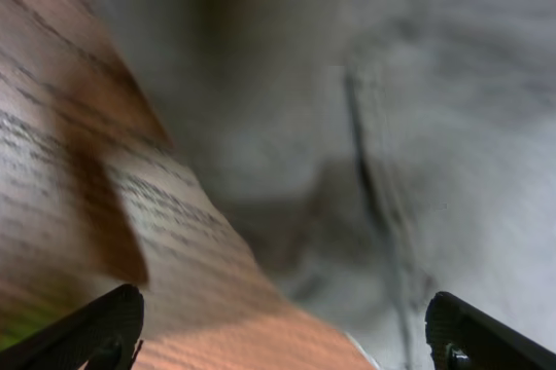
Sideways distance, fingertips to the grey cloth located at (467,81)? 54 mm right
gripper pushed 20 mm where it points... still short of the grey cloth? Yes
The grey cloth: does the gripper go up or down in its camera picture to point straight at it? Up
